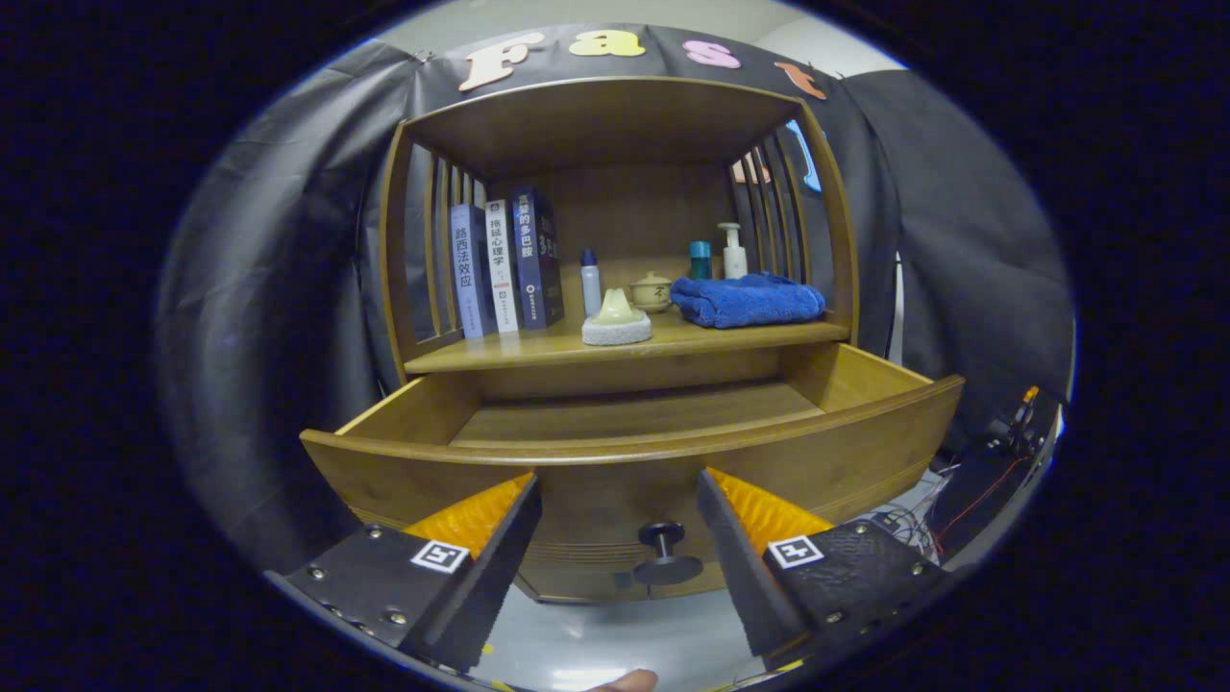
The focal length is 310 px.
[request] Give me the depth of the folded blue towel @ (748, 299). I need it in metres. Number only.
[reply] 0.349
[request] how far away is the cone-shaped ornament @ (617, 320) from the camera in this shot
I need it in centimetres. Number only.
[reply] 32.2
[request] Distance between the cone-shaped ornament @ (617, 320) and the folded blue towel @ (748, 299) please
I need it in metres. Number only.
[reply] 0.161
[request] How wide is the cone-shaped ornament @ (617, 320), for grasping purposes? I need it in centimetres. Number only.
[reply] 6.2
